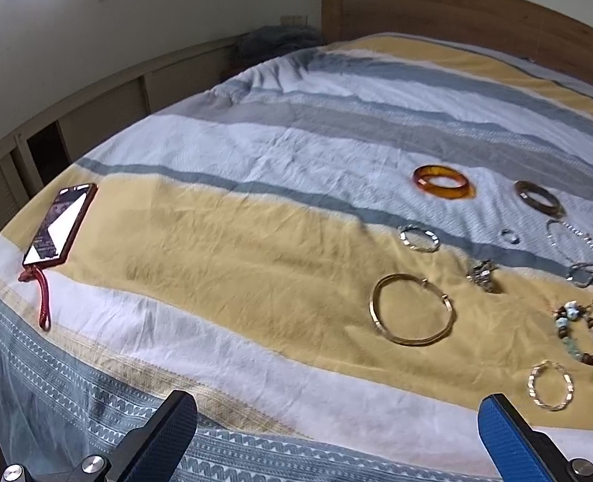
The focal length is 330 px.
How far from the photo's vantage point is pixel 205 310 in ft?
0.834

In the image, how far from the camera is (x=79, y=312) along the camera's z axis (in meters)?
0.253

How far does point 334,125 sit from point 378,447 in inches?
19.95

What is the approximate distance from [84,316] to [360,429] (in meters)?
0.246

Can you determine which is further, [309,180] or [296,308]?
[309,180]

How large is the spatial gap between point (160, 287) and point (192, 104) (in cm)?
53.4

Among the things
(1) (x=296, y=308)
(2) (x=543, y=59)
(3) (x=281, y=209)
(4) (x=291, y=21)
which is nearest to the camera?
(1) (x=296, y=308)

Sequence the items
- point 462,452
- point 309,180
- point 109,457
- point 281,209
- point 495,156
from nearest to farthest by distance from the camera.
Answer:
point 109,457 < point 462,452 < point 281,209 < point 309,180 < point 495,156

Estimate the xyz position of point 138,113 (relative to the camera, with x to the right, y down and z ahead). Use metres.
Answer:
(-0.712, -0.593, 1.297)

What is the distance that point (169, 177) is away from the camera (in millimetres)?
409

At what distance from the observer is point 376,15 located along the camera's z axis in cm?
151.0

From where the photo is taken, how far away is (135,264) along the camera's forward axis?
29.4 cm

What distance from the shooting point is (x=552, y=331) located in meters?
0.212

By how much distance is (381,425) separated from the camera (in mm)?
175

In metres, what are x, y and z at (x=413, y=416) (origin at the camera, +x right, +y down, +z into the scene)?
(0.072, 0.108, 0.177)

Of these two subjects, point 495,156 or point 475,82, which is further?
point 475,82

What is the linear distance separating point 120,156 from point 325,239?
0.398 meters

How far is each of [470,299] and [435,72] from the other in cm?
112.3

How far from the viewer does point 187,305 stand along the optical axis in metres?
0.257

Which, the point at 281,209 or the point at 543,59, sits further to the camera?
the point at 543,59

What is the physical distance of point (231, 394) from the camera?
193 mm

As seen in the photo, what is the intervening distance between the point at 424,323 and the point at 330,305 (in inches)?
2.98

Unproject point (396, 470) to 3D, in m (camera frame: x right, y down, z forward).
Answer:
(0.049, 0.116, 0.134)
